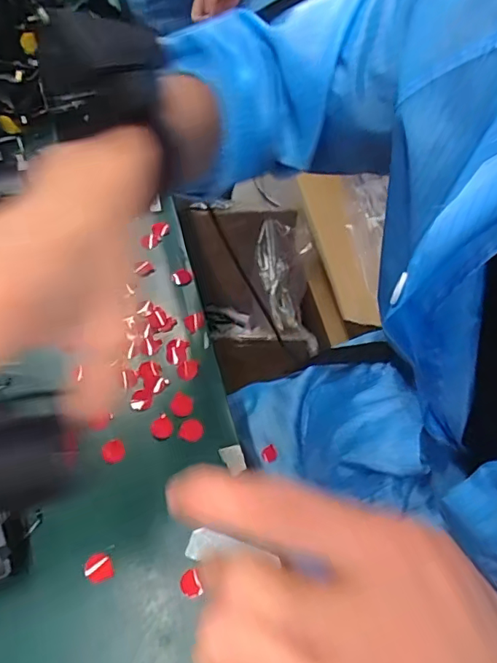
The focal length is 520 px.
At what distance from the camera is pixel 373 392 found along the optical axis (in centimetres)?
47.9

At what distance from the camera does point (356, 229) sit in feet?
2.51

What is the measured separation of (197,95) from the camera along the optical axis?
321 mm

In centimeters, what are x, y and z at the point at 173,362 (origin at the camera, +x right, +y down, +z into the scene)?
(-5.8, 2.4, 39.7)

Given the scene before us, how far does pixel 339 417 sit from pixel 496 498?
0.20 m

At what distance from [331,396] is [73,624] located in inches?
12.12

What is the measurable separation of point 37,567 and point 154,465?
0.09 meters

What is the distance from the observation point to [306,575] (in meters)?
0.15

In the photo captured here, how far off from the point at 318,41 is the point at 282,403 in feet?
1.15

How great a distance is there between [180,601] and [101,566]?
5.4 centimetres

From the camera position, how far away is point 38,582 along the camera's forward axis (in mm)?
316

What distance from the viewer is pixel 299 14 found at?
0.35 meters

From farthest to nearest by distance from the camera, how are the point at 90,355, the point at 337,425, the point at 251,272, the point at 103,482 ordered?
the point at 251,272 > the point at 337,425 > the point at 103,482 > the point at 90,355

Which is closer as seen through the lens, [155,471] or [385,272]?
[155,471]

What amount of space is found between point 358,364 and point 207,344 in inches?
7.76

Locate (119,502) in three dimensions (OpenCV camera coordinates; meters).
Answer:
(-0.085, 0.113, 0.343)

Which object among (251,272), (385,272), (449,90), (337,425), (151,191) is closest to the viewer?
(151,191)

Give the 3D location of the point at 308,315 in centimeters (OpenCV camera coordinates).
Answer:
(10.9, -2.8, 94.0)

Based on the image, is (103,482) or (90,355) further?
(103,482)

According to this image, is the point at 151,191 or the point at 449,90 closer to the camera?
the point at 151,191

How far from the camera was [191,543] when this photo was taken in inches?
13.11

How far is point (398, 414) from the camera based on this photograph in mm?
450

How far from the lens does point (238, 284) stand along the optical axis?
1.05 m
